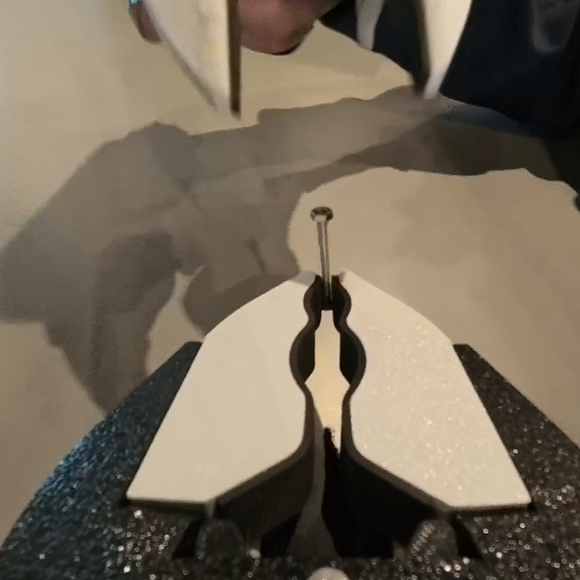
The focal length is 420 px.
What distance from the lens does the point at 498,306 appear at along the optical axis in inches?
8.14

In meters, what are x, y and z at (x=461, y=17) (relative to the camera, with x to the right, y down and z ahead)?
(0.036, -0.057, 0.087)

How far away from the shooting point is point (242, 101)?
0.283 meters

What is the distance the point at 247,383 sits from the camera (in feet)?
0.280

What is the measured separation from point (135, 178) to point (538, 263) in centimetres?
22.7

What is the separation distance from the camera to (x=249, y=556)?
0.055 meters

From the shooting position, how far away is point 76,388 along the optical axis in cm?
16.1

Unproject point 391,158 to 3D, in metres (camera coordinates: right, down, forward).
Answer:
(0.067, -0.084, 0.267)

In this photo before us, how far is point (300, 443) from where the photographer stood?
0.072 metres

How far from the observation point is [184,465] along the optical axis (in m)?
0.069

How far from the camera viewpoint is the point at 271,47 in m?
0.177

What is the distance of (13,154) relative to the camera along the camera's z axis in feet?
0.750

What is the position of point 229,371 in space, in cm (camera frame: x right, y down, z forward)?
(-1.2, 1.7, 8.8)
